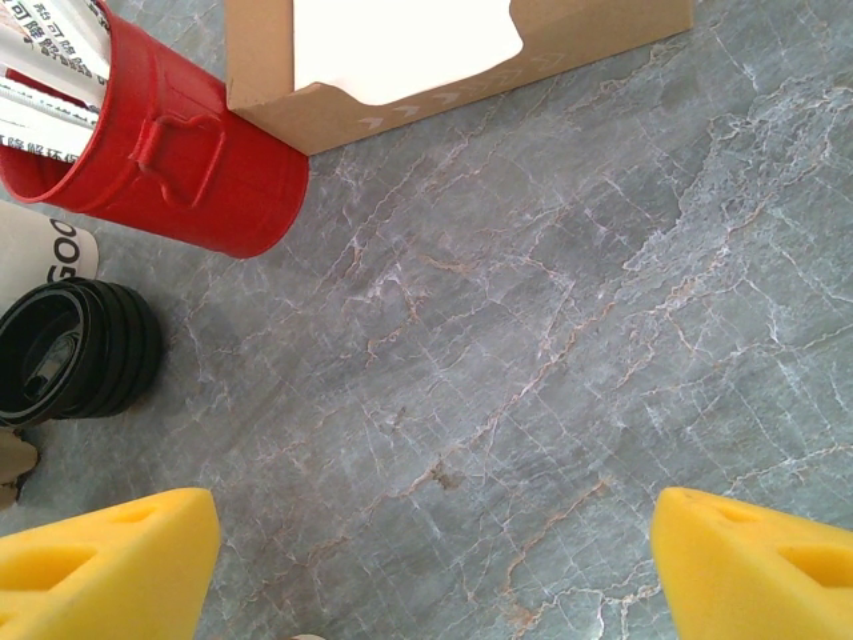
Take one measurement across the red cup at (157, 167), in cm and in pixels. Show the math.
Physical span ≈ 8.3 cm
Opposite edges: (121, 223), (215, 79)
Span in pixels = √((215 − 121)² + (223 − 79)²) = 172 px
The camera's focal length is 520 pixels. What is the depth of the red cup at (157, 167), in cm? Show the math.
Depth = focal length × physical span / span in pixels = 520 × 8.3 / 172 = 25.1 cm
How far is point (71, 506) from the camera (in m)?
0.378
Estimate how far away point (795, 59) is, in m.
0.192
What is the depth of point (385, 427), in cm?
25.7
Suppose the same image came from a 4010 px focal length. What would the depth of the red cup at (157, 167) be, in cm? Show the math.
Depth = focal length × physical span / span in pixels = 4010 × 8.3 / 172 = 193.5 cm
